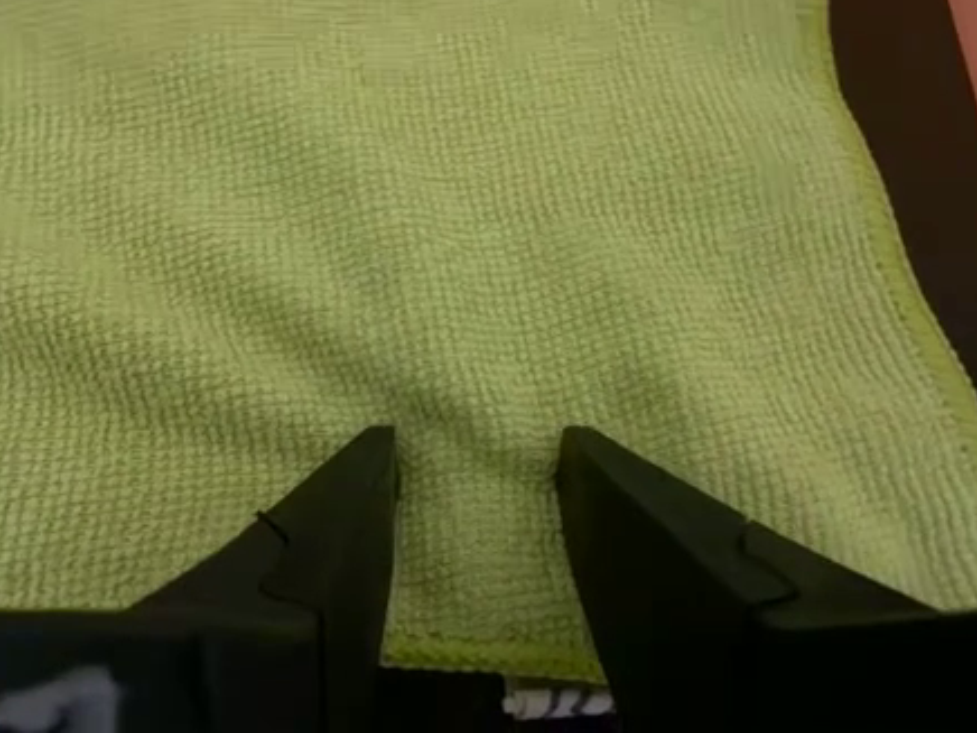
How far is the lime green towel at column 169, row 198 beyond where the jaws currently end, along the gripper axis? Roughly 2.3 cm.
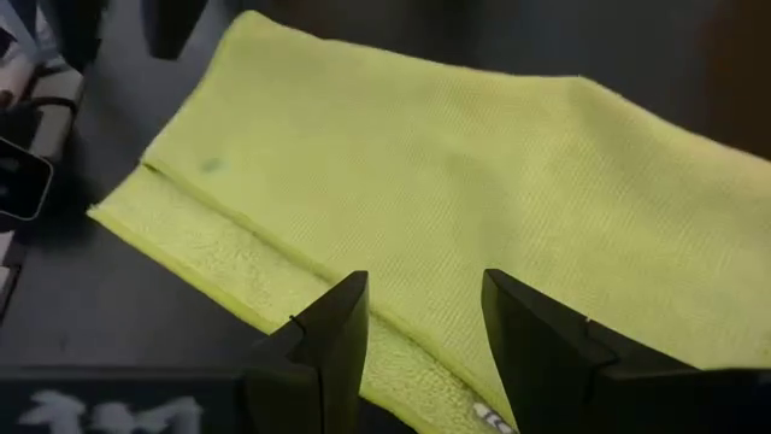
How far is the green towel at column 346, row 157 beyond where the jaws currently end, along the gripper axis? Roughly 9.9 cm.
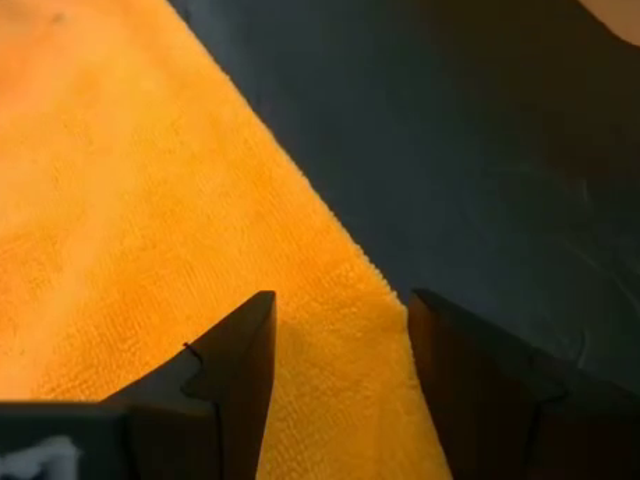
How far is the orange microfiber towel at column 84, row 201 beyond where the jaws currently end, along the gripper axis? Roughly 4.3 cm.
